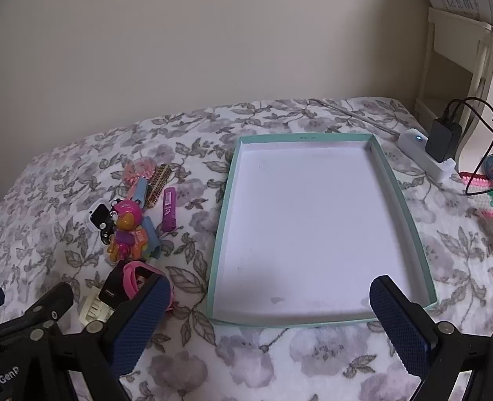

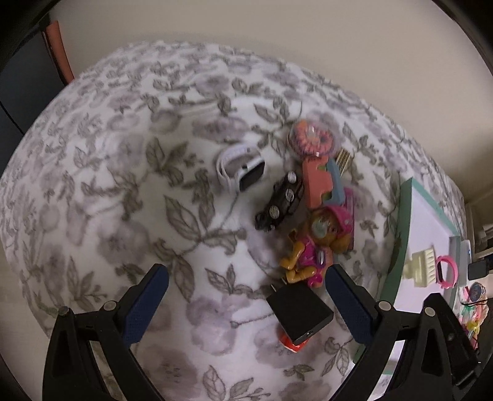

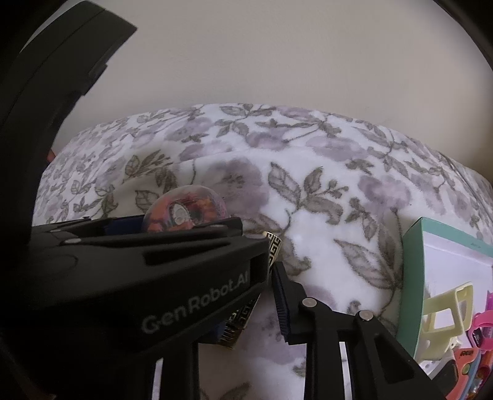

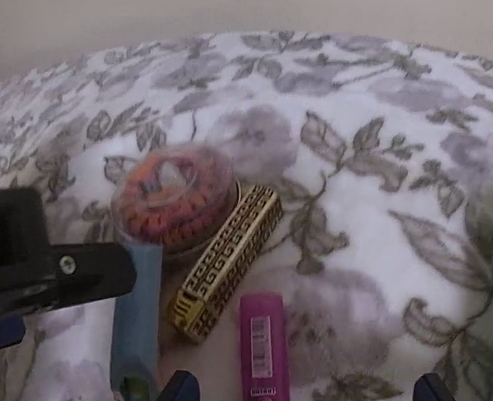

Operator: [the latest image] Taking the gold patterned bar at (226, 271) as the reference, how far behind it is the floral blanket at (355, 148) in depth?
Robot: The extra depth of the floral blanket at (355, 148) over the gold patterned bar at (226, 271) is 0.057 m.
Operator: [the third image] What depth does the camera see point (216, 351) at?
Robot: From the lens, point (216, 351) is about 0.103 m away.
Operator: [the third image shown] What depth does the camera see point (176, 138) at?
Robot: The camera depth at point (176, 138) is 0.244 m.
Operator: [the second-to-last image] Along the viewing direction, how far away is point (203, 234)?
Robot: From where the picture was taken, point (203, 234) is about 0.071 m away.
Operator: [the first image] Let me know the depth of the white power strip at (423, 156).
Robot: The camera sees the white power strip at (423, 156) at a depth of 0.322 m.
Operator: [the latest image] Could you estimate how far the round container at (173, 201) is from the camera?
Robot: From where the picture was taken, the round container at (173, 201) is about 0.187 m away.
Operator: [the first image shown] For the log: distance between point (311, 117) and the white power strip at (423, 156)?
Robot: The straight-line distance between point (311, 117) and the white power strip at (423, 156) is 0.241 m.
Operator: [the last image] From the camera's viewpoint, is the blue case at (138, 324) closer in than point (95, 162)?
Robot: yes
